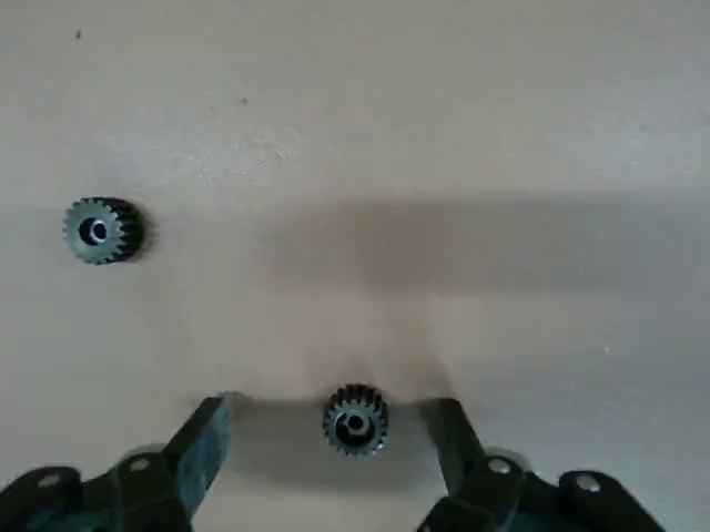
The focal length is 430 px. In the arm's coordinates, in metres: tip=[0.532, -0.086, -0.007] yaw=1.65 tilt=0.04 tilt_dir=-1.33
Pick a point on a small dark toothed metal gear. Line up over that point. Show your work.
Small dark toothed metal gear: pixel (104, 232)
Spot straight below the gripper: (334, 411)
Error right in the image ~ -0.074 m
Error up in the image ~ 0.066 m
Image right, in the arm's axes = (cos(yaw), sin(yaw)) = (cos(1.65), sin(1.65)) = (-0.079, 0.997)
Image up, in the arm's axes = (-sin(yaw), cos(yaw)) = (-0.997, -0.079)
Move = error right * image right + error up * image up = -0.074 * (-0.079, 0.997) + 0.066 * (-0.997, -0.079) = (-0.060, -0.079) m
New position = tip + move = (0.532, -0.086) + (-0.060, -0.079) = (0.472, -0.165) m
Distance to move = sqrt((-0.060)**2 + (-0.079)**2) = 0.099 m
Lined up to begin with (within 0.02 m)? 0.099 >= 0.02, so no
